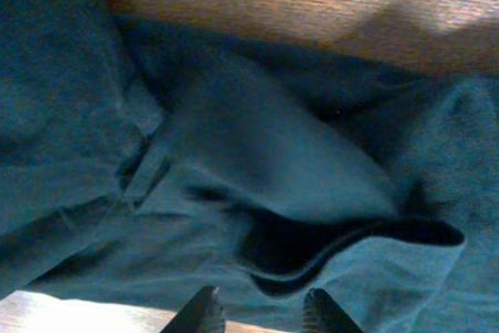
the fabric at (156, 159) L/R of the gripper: Left
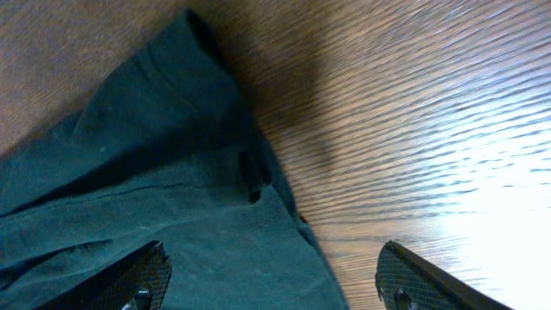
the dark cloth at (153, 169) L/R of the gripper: Left
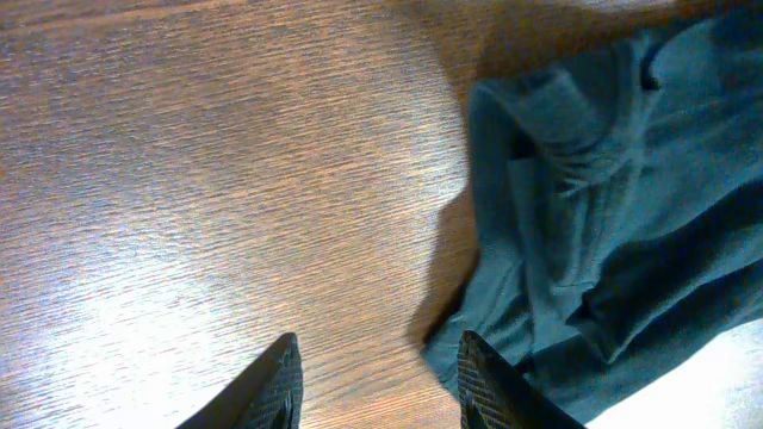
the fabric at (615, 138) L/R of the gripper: Right
